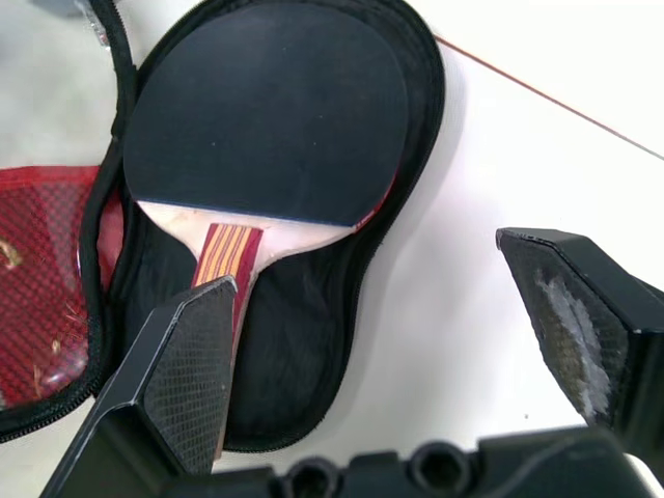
Next, the distance between the spot at (112, 288) and the table tennis paddle @ (264, 113). Give it in mm. Format: JSON
=> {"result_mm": 114}
The spot at (365, 349) vs the table tennis paddle @ (264, 113), which is nearer the lens? Format: JSON
=> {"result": "spot at (365, 349)"}
Tell me how far it is between the spot at (562, 247) and the spot at (365, 349). Give it in mm. Format: JSON
=> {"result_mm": 119}
Find the depth of the spot at (467, 71). Give it in mm. Format: JSON
=> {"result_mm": 231}
What's the distance to the spot at (317, 343) from the camera position? Give it in mm. Format: JSON
=> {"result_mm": 179}
Depth reading at the spot at (112, 288)? Give it in mm. Format: JSON
=> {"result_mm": 192}
What's the depth to the spot at (434, 89)? Give it in mm. Format: JSON
=> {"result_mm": 216}
